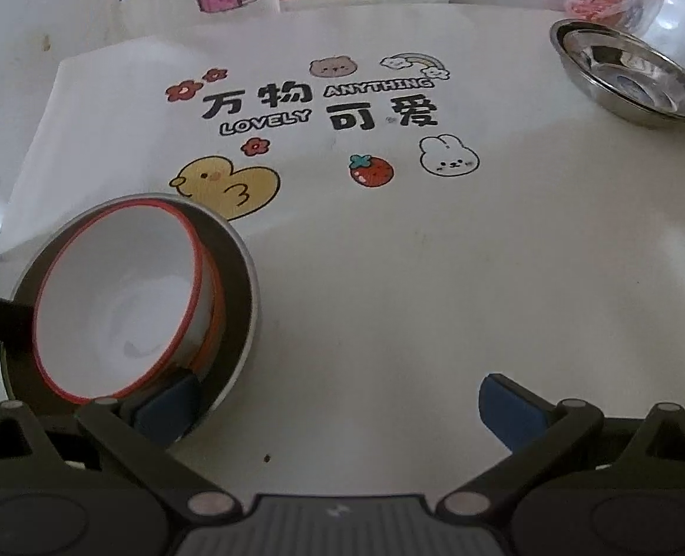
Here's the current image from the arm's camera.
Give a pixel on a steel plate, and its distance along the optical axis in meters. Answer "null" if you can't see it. (632, 78), 0.327 m
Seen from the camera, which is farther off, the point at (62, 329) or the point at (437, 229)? the point at (437, 229)
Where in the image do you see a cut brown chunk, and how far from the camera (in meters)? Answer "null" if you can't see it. null
